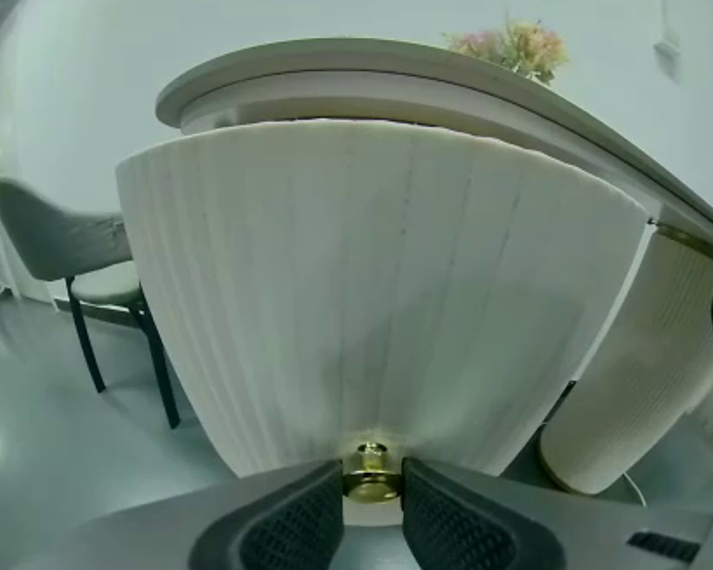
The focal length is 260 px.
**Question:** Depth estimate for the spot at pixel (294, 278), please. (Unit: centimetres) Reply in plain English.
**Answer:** Looks like 8.6 cm.

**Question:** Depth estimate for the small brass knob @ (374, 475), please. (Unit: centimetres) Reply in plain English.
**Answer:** Looks like 8.5 cm.

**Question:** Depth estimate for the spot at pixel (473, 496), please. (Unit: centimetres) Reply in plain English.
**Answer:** Looks like 5.5 cm.

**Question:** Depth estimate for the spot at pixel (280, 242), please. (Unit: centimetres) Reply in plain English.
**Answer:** Looks like 8.2 cm.

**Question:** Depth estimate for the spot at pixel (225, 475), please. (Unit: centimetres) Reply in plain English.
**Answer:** Looks like 56.8 cm.

